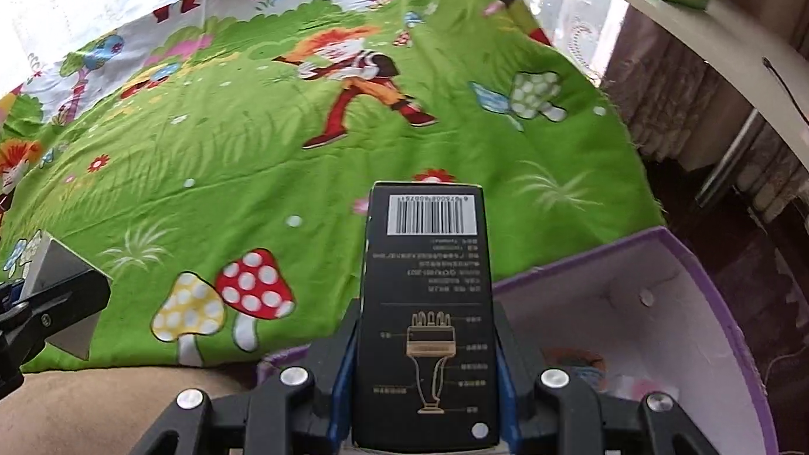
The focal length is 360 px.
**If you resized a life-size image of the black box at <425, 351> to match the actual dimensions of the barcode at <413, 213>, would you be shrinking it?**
Yes

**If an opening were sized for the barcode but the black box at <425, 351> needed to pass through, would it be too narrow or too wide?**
Too narrow

